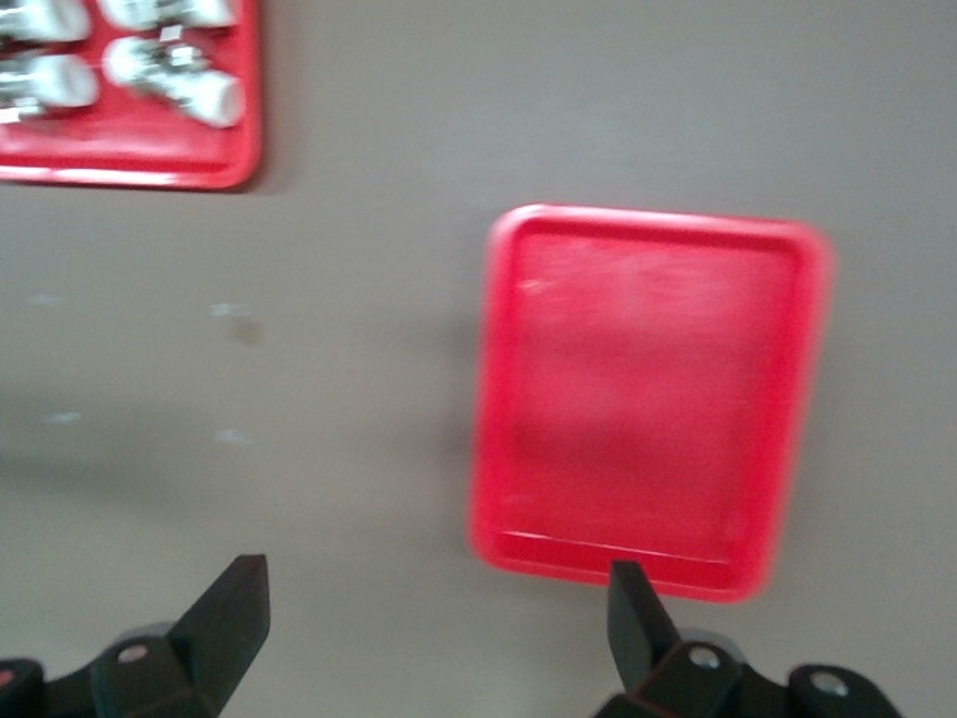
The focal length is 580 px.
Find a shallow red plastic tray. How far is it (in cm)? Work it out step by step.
Pixel: (652, 337)
Opposite edges: (480, 391), (800, 414)
Apparent span = √((800 - 480)² + (414 - 391)²) = 321 px
True span ≈ 27.0 cm
Depth = focal length × true span / apparent span = 580 × 27.0 / 321 = 48.8 cm
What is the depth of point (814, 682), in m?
0.097
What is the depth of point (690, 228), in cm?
46.2
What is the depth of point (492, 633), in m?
0.593
